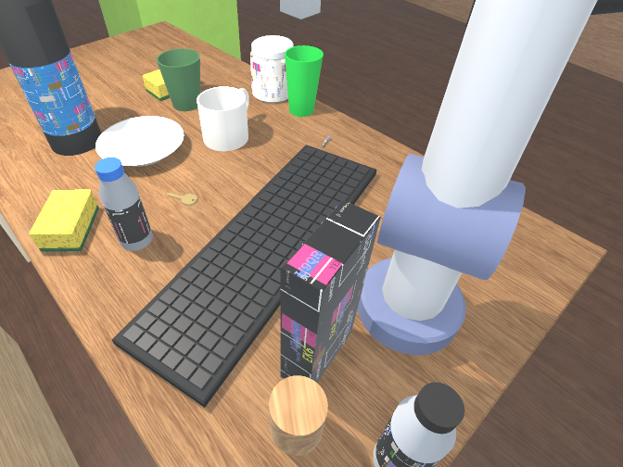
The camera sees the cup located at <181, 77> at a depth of 0.72 metres.
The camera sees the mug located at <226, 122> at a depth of 0.65 metres.
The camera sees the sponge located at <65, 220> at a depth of 0.51 metres.
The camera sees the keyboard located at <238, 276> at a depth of 0.49 metres.
